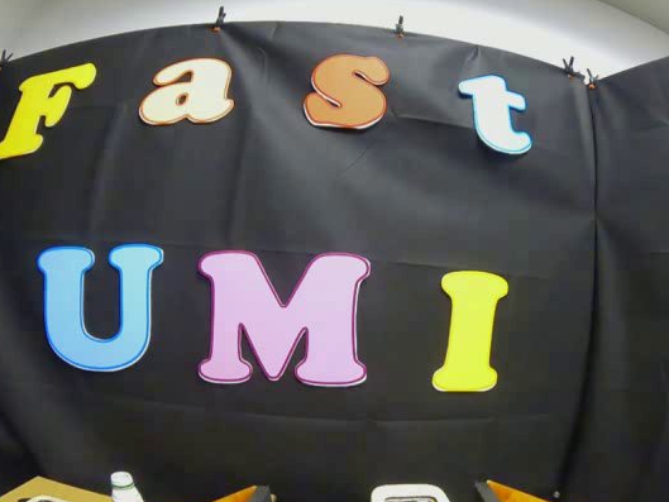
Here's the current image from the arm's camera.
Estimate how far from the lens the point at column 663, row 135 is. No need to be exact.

Around 80 cm.

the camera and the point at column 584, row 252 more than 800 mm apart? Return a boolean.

True

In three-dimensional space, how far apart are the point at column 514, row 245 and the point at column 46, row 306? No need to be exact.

I'd say 121 cm.

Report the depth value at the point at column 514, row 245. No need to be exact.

Maybe 99 cm.

